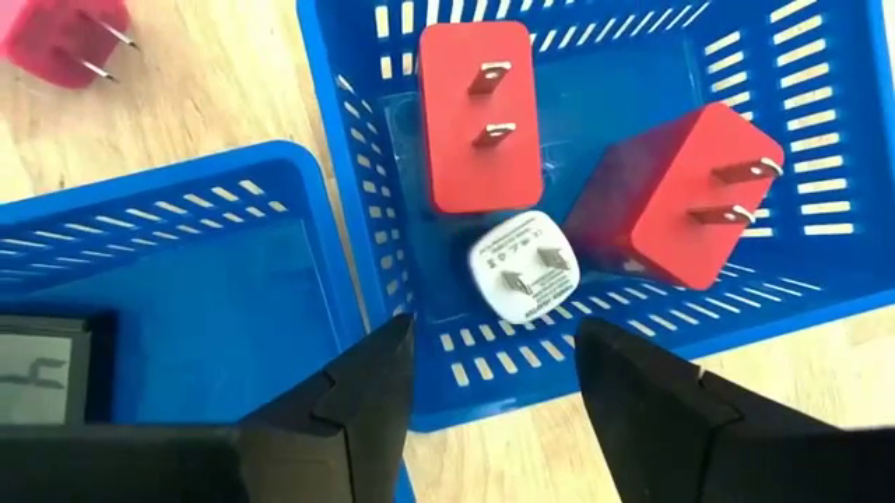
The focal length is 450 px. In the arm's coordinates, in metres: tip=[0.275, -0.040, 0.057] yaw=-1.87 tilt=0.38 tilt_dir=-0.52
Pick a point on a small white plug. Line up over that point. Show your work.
Small white plug: pixel (522, 266)
Spot straight below the gripper: (464, 305)
Error right in the image: about 0.011 m
Error up in the image: about 0.015 m
Image right, in the arm's axes = (cos(yaw), sin(yaw)) = (cos(-1.87), sin(-1.87)) = (-0.295, -0.956)
Image up, in the arm's axes = (-sin(yaw), cos(yaw)) = (0.956, -0.295)
Move = error right * image right + error up * image up = 0.011 * (-0.295, -0.956) + 0.015 * (0.956, -0.295) = (0.011, -0.015) m
New position = tip + move = (0.275, -0.040) + (0.011, -0.015) = (0.286, -0.055) m
Length of the move = sqrt(0.011^2 + (-0.015)^2) = 0.019 m
Lined up before the move (within 0.02 m)? 0.019 < 0.02, so yes
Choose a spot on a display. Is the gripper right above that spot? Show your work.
Display: pixel (34, 370)
Spot straight below the gripper: (464, 305)
Error right in the image: about -0.139 m
Error up in the image: about -0.020 m
Image right, in the arm's axes = (cos(yaw), sin(yaw)) = (cos(-1.87), sin(-1.87)) = (-0.295, -0.956)
Image up, in the arm's axes = (-sin(yaw), cos(yaw)) = (0.956, -0.295)
Move = error right * image right + error up * image up = -0.139 * (-0.295, -0.956) + (-0.020) * (0.956, -0.295) = (0.022, 0.139) m
New position = tip + move = (0.275, -0.040) + (0.022, 0.139) = (0.297, 0.099) m
Length of the move = sqrt(0.022^2 + 0.139^2) = 0.141 m
Lined up (within 0.02 m)? 0.141 >= 0.02, so no
